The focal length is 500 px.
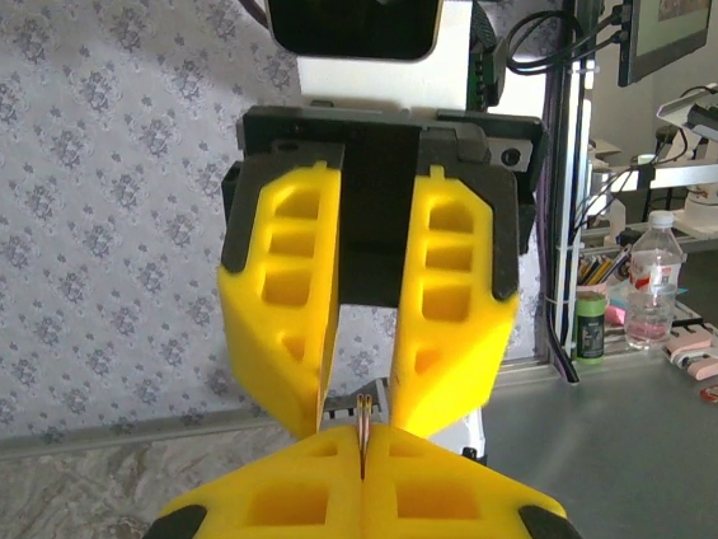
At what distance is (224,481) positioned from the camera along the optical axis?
0.230ft

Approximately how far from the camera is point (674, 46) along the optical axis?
582mm

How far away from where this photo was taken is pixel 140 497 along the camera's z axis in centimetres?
63.9

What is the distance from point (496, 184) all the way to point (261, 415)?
774 millimetres

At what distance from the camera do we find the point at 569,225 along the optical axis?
70.8cm

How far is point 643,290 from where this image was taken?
790 millimetres

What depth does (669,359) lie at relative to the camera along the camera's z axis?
2.557 ft

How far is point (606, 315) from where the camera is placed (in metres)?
0.859

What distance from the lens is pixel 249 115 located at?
0.470 feet

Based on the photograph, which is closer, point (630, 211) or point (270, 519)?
point (270, 519)

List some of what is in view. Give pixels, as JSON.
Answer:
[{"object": "thin metal keyring", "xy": [362, 422]}]

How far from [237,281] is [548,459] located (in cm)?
63.5

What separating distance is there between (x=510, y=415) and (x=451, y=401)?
0.665 m

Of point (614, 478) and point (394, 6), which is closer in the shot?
point (394, 6)

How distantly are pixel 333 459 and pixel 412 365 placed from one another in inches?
1.19

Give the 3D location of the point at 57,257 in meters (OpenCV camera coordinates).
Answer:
(-0.429, -0.017, 0.700)

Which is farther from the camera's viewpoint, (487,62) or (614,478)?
(614,478)

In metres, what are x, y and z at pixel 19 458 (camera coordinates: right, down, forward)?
(-0.505, 0.281, 0.727)
